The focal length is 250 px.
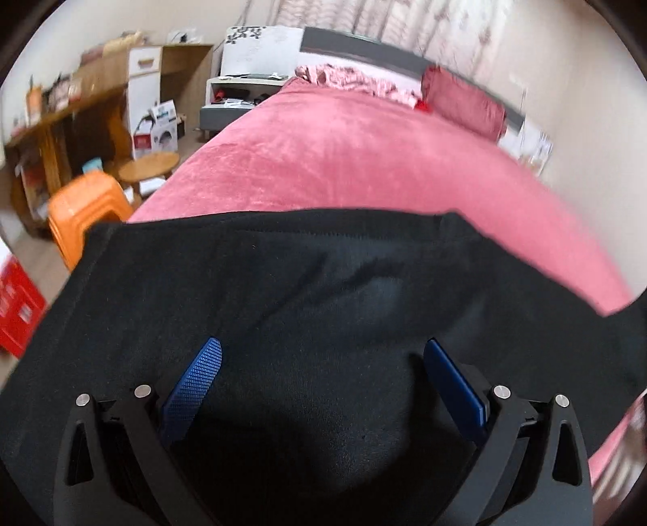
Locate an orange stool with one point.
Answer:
[85, 215]

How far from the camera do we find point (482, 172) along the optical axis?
461 mm

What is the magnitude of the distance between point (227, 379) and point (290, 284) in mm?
60

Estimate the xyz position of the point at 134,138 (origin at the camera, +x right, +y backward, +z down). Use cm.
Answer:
(-93.4, -83.2, -64.8)

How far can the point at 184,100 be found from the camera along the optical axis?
1388mm

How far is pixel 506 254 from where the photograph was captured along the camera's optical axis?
178mm

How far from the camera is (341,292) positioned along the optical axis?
135 mm

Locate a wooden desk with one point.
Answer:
[77, 121]

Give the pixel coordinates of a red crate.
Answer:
(16, 307)

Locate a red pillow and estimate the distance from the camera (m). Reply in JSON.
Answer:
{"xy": [465, 101], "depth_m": 1.218}

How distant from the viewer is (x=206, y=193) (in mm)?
214

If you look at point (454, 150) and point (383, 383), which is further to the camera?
point (454, 150)

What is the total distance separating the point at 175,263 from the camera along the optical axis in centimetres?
13.1

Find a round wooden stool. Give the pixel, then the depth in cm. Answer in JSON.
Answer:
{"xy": [148, 166], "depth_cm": 66.1}

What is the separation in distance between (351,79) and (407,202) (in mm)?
1253

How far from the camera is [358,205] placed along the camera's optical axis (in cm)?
23.0

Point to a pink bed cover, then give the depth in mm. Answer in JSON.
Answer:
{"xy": [343, 162], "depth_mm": 294}

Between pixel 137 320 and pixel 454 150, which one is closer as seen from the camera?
pixel 137 320

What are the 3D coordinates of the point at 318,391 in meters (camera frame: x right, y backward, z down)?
(-0.002, -0.102, 0.053)

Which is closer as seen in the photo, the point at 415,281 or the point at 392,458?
the point at 392,458

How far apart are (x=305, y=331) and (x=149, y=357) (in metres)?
0.081

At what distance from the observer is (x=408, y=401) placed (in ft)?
0.337
